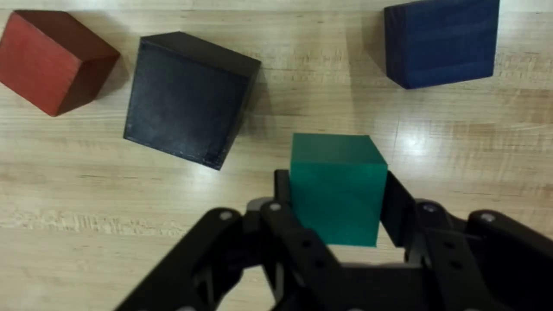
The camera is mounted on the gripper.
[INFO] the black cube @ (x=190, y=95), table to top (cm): 7
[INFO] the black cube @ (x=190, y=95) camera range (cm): 19
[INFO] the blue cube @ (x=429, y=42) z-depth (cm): 19
